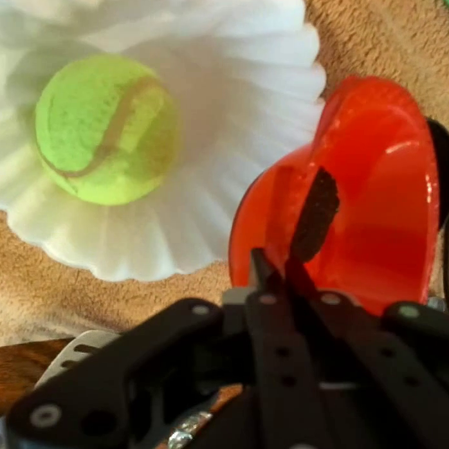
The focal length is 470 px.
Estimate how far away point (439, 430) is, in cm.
7.4
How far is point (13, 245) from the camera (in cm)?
25.0
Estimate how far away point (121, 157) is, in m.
0.19
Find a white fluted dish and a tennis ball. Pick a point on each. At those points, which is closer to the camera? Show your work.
White fluted dish: pixel (228, 46), depth ≈ 21.4 cm
Tennis ball: pixel (107, 133), depth ≈ 18.7 cm
Depths: 18.7 < 21.4
Closer to the camera: tennis ball
